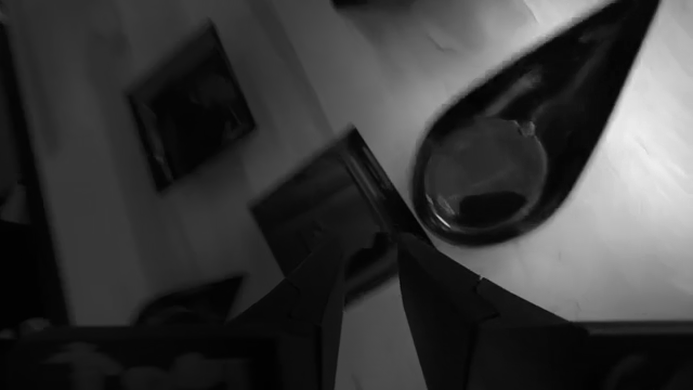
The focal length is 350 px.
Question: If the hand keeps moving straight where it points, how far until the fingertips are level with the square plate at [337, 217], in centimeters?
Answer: About 3.7cm.

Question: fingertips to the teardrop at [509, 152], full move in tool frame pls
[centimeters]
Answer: Right 4.5cm / up 2.7cm / forward 2.0cm.

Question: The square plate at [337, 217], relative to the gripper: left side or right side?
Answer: Left.

